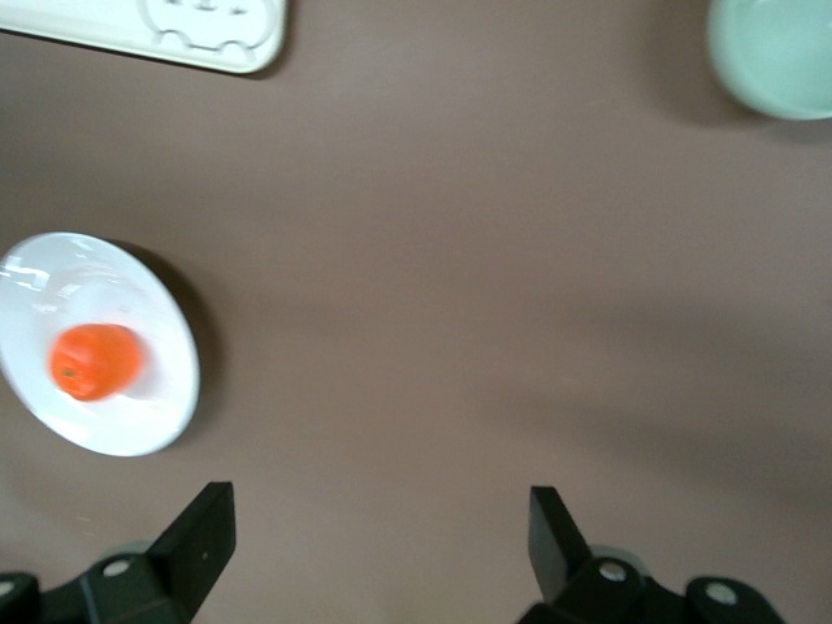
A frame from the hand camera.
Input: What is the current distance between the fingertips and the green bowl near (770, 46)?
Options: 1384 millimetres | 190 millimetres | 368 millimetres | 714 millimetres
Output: 368 millimetres
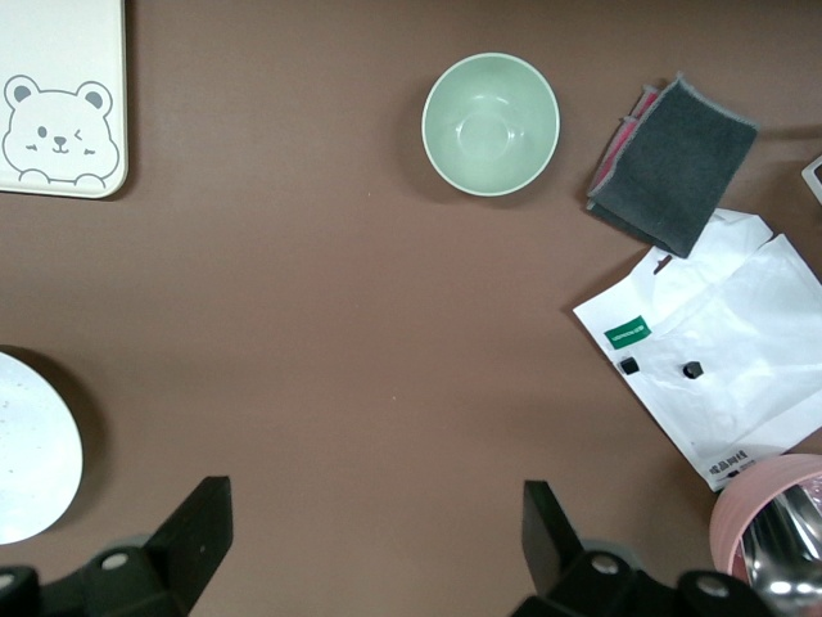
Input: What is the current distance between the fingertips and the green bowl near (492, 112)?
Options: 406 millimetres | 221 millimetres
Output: 406 millimetres
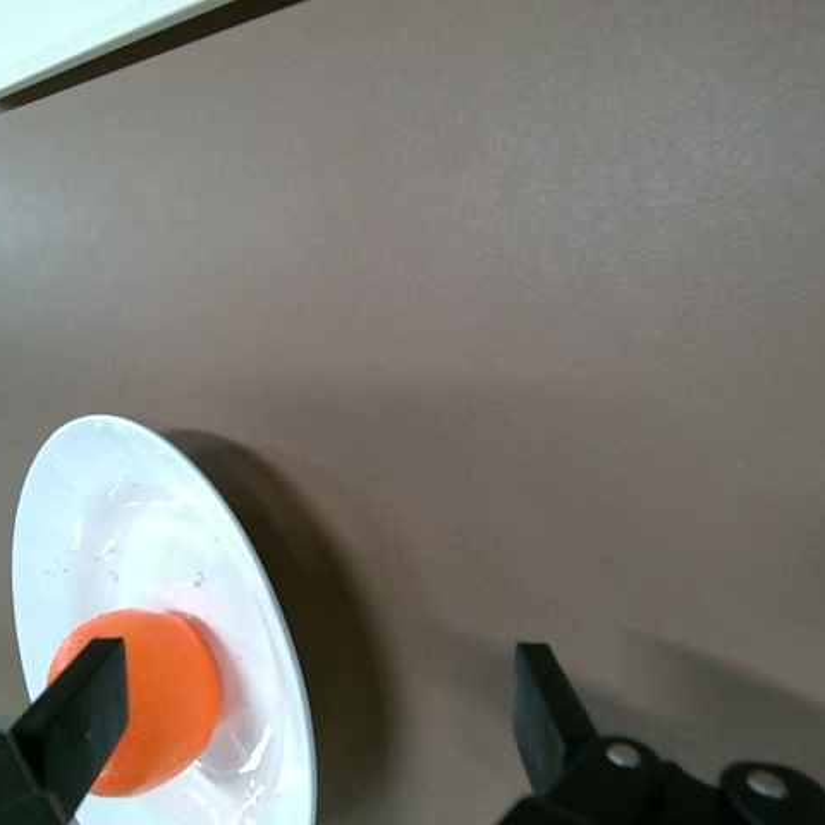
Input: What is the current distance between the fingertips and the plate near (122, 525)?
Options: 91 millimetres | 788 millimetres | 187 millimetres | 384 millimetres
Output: 187 millimetres
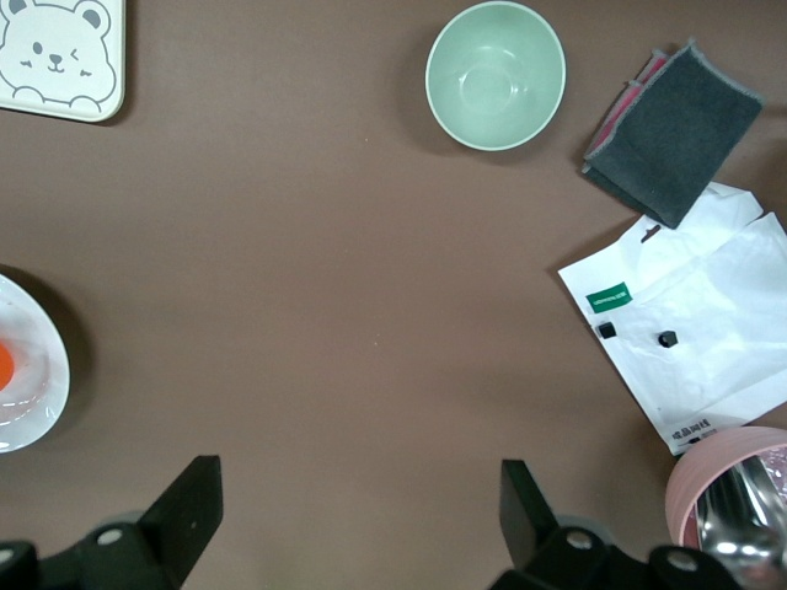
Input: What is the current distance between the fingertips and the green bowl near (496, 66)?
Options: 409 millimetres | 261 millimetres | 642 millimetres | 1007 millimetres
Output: 409 millimetres
